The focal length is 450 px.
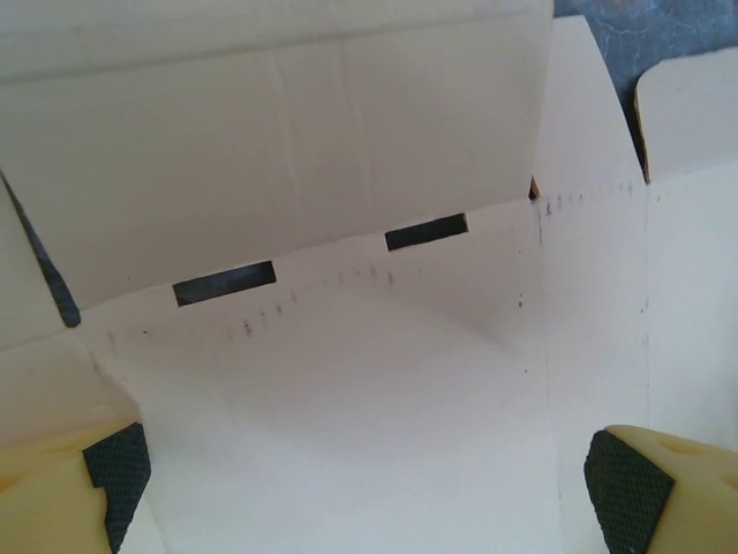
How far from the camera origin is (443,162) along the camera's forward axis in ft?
0.38

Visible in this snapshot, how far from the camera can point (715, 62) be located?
15.4 centimetres

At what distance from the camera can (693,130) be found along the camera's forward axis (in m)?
0.15

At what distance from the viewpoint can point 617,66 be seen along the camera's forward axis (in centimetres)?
13.5

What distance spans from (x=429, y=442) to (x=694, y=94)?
0.473 ft

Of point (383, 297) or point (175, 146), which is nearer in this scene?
point (175, 146)

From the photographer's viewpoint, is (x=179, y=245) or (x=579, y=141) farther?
(x=579, y=141)

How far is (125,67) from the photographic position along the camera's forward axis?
0.269 feet

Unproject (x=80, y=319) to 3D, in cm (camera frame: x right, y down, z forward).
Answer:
(-5.3, 0.8, 8.4)

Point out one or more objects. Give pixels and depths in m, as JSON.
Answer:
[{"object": "paper box", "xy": [346, 381], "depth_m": 0.114}]

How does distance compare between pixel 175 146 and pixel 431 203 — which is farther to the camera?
pixel 431 203

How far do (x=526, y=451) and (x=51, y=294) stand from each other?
0.456 ft

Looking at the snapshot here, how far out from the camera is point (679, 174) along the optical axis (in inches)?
6.04

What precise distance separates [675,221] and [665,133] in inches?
1.20

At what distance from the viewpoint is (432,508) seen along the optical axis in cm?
13.5

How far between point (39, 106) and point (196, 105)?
26 millimetres

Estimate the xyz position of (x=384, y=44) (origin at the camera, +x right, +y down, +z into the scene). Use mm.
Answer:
(5, -53, 102)

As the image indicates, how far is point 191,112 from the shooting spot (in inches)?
3.48
